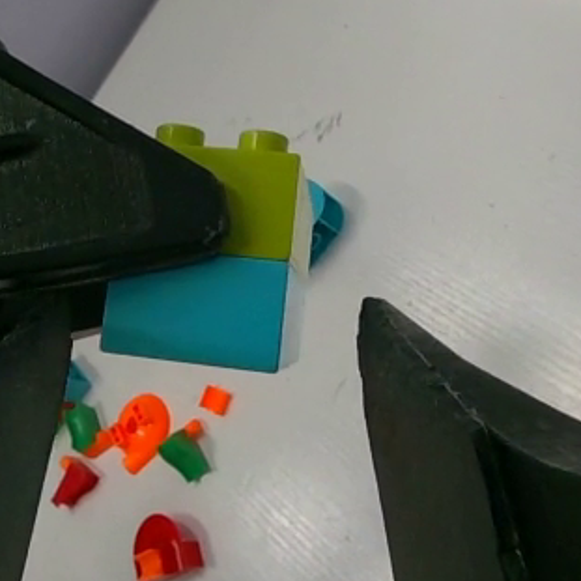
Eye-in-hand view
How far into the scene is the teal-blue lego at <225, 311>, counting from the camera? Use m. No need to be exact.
0.13

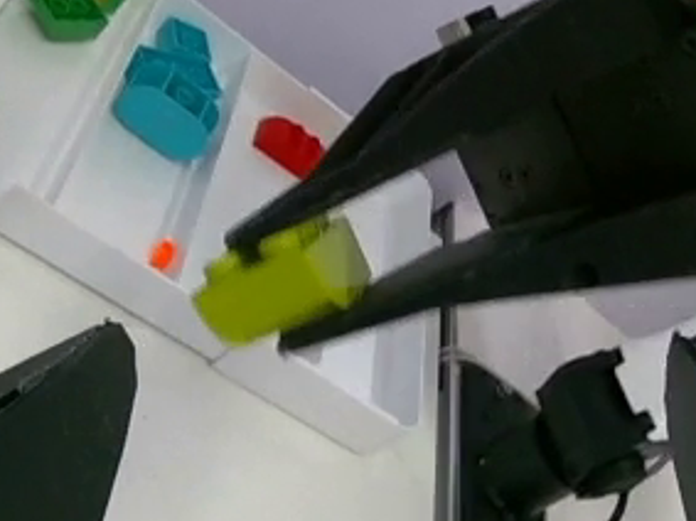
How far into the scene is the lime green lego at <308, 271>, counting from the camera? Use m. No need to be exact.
0.23

